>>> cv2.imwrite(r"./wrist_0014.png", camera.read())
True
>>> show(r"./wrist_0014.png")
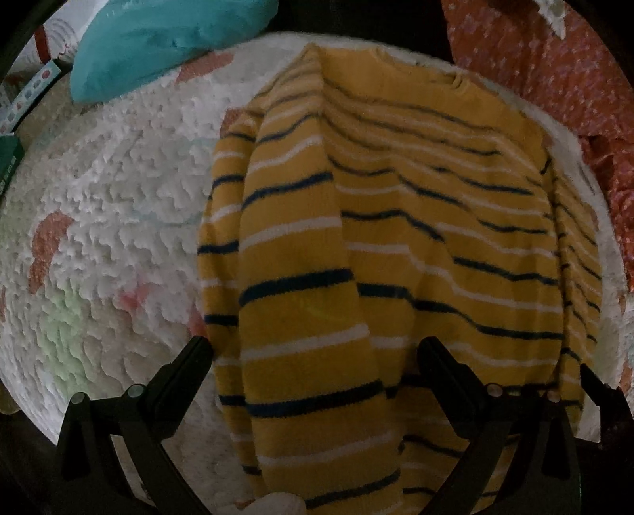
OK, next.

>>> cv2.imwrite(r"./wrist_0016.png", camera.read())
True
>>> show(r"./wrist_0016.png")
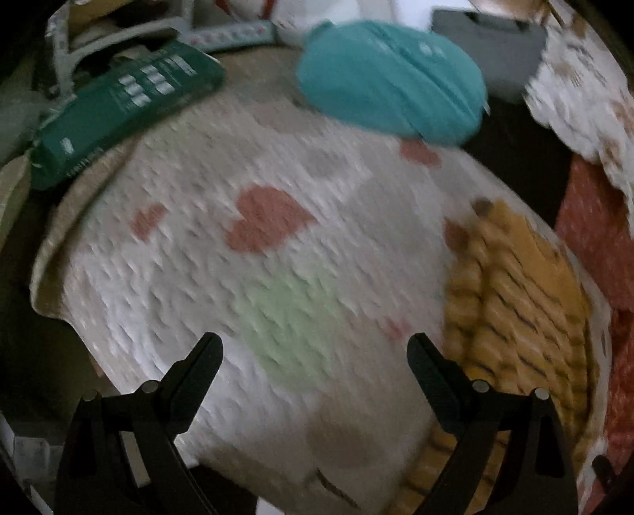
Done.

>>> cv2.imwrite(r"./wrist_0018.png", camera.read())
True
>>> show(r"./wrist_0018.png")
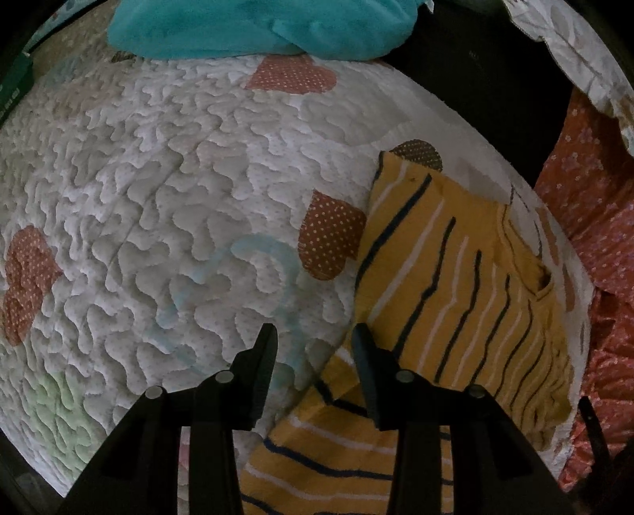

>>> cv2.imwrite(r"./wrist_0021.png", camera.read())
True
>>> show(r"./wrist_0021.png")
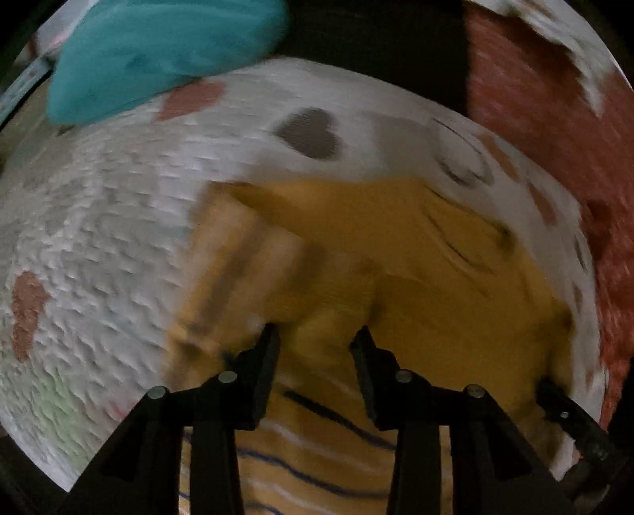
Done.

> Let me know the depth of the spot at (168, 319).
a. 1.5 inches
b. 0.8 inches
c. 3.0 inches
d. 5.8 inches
d. 5.8 inches
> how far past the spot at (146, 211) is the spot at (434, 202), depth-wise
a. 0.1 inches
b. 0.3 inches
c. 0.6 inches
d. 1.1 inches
d. 1.1 inches
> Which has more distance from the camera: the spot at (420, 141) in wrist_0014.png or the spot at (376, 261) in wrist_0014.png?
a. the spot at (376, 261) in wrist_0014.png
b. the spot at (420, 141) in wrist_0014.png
b. the spot at (420, 141) in wrist_0014.png
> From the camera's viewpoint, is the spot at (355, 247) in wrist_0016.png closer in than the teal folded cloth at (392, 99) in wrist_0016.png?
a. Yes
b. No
a. Yes
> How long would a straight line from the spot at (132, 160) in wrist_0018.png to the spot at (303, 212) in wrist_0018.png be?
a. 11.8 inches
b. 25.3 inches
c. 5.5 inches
c. 5.5 inches
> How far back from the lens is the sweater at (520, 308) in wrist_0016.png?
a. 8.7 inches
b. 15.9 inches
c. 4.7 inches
a. 8.7 inches
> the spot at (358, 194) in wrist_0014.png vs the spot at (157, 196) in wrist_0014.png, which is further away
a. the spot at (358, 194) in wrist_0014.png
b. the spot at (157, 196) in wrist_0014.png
b. the spot at (157, 196) in wrist_0014.png
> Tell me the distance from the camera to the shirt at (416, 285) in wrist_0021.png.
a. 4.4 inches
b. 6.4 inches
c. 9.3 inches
b. 6.4 inches
